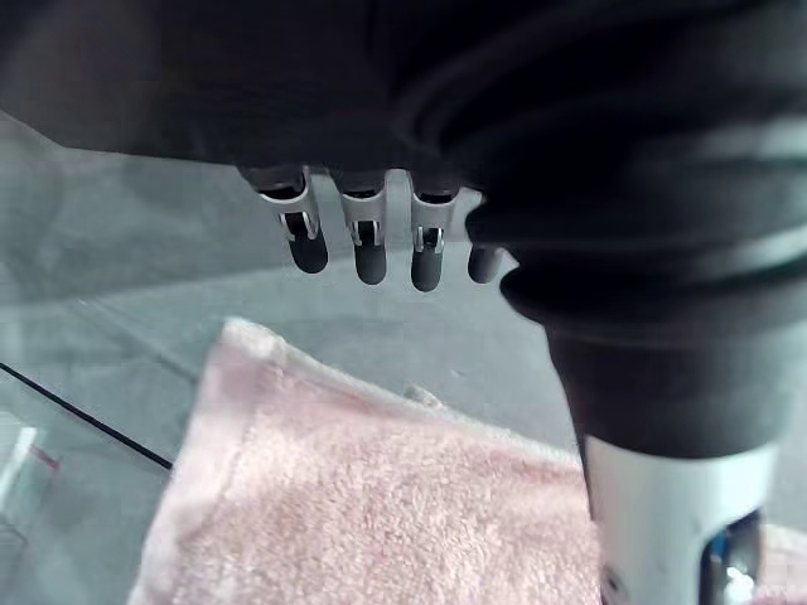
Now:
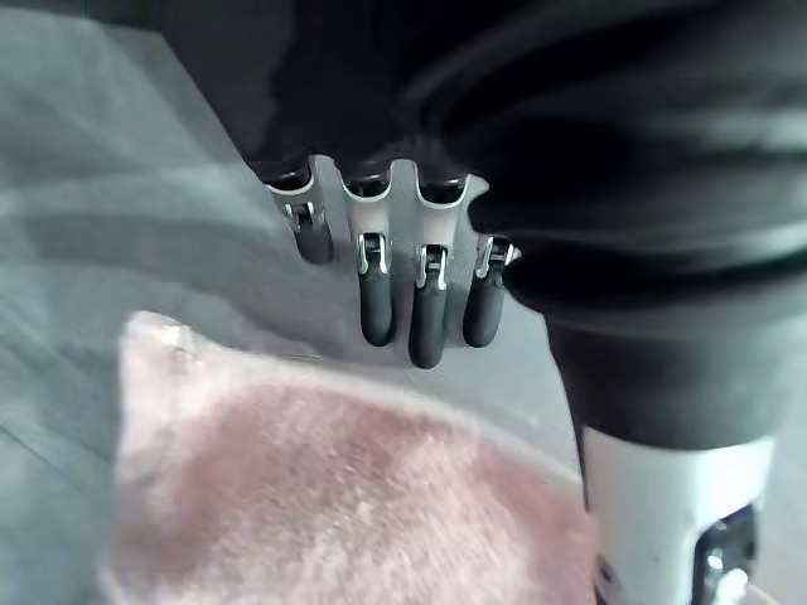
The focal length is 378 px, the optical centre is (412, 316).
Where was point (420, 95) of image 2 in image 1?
on the gripper
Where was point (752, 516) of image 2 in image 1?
on the gripper
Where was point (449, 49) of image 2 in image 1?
on the gripper
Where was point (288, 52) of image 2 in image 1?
on the gripper
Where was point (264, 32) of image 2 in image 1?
on the gripper
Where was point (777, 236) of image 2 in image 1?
on the gripper
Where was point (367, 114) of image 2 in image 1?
on the gripper
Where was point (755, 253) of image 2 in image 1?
on the gripper
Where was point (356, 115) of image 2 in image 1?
on the gripper
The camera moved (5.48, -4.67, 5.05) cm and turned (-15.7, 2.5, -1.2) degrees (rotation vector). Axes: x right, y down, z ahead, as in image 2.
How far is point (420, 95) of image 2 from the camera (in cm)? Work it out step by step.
In image 1: it moves with the camera, so can't triangulate
Estimated depth ≈ 6.1 cm
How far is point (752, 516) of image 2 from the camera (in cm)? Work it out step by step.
In image 1: it moves with the camera, so can't triangulate
Estimated depth ≈ 5.4 cm
